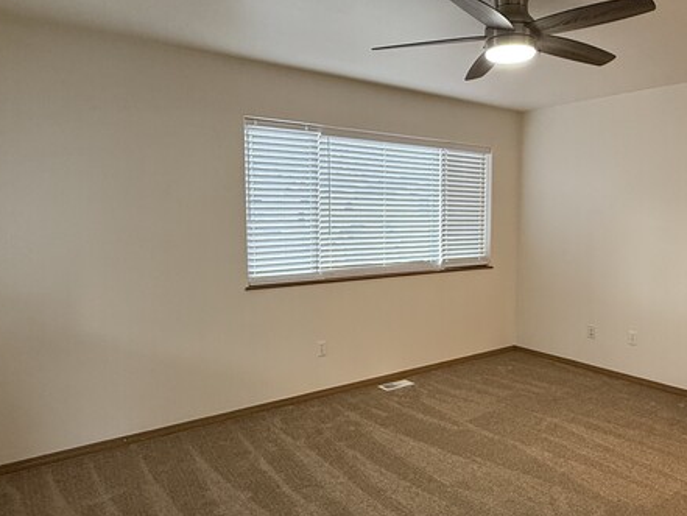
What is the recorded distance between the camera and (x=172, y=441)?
12.3ft

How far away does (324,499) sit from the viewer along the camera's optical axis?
113 inches

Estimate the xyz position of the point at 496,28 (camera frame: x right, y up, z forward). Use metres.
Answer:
(0.69, 1.02, 2.36)

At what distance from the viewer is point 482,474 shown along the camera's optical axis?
9.89ft

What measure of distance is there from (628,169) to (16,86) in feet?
14.2

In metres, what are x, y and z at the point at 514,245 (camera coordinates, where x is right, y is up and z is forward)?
(1.83, 0.13, 5.54)

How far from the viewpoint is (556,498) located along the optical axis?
2.70 meters

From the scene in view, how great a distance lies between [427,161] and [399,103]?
0.59 meters

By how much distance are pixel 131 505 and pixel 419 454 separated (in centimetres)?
157

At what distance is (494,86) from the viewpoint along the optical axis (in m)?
4.33

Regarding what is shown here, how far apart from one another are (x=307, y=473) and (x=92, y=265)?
179cm

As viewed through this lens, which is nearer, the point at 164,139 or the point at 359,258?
the point at 164,139

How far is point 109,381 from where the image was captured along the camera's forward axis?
3671 millimetres

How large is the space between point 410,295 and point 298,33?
95.1 inches

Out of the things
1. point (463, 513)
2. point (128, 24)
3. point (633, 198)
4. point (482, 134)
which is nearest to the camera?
point (463, 513)

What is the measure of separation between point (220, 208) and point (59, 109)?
1.04 m

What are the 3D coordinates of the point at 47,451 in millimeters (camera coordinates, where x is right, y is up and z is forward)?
(-1671, -1131, 3523)

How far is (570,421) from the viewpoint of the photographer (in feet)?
12.0

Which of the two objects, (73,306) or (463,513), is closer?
(463,513)

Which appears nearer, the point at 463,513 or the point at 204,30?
the point at 463,513

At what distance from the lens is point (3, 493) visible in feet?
10.5

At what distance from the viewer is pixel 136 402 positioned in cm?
376

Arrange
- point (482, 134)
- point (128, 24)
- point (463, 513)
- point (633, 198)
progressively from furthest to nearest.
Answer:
point (482, 134), point (633, 198), point (128, 24), point (463, 513)
